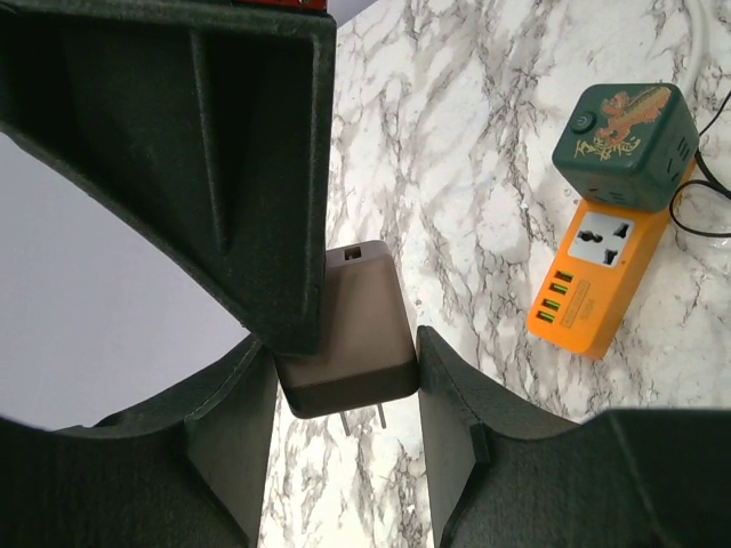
- Should I tell a person facing the camera to turn to their right from the plug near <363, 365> to find the green block near <628, 143>?
- No
- Suppose the picture is reflected across a vertical line. Would the plug then sit to the left or right of the green block near <628, 143>?
- Right
- If an editor dragged the two together until they overlapped, respecting occlusion by depth, which of the plug or the green block near <628, 143> would get covered?
- The green block
- Sorting by position in the frame with the highest in the image listed first, which of the plug or the green block near <628, 143> comes first?
- The green block
- Is the claim 'the green block near <628, 143> is nearer the camera than the plug' false?
- Yes
